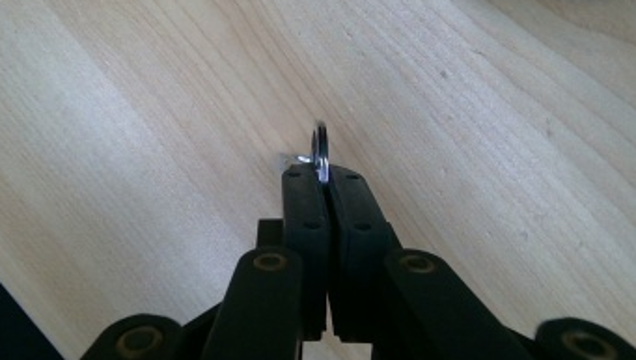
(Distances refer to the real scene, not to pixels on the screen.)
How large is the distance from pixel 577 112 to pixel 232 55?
0.453ft

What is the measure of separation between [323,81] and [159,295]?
11.0cm

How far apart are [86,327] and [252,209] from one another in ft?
0.283

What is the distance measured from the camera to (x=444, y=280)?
0.229 feet

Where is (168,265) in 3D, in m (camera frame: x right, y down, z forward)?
(-0.061, 0.035, 0.162)

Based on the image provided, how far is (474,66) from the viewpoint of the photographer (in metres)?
0.165

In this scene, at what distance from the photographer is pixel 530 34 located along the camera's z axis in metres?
0.165

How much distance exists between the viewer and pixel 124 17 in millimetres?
158

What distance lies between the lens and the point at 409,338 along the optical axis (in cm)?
6.2

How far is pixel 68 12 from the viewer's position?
157 mm

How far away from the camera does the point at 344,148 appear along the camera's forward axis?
6.45 inches

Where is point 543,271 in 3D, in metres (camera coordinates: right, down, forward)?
(0.090, 0.037, 0.169)

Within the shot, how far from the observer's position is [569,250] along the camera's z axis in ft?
0.555
